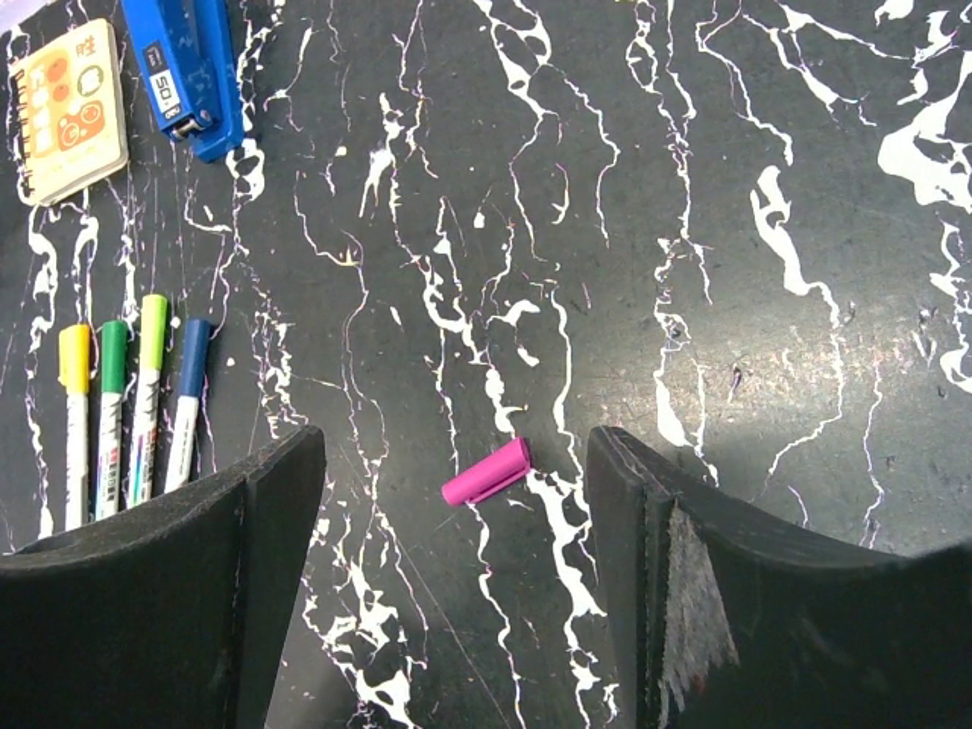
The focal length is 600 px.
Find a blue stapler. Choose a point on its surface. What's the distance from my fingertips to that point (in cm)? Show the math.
Where the fingertips would meet: at (454, 437), depth ≈ 14.9 cm
Blue stapler: at (179, 37), depth ≈ 31.3 cm
Forward = object depth - fingertip depth = 31.3 - 14.9 = 16.4 cm
Right of the fingertips ≈ -15.5 cm
Down from the fingertips ≈ -19.3 cm
Distance = √(forward² + right² + down²) = √(16.4² + (-15.5)² + (-19.3)²) = 29.7 cm
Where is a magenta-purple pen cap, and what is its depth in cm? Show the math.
Location: (508, 463)
Edges: (448, 502), (529, 451)
Span in the image = √((529 - 448)² + (502 - 451)²) = 96 px
Real span ≈ 4.2 cm
Depth = focal length × real span / span in the image = 600 × 4.2 / 96 = 26.2 cm
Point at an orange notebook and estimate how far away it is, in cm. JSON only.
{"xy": [69, 84], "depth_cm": 37.7}
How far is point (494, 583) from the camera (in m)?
0.26
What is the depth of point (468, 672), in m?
0.26
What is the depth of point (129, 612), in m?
0.06
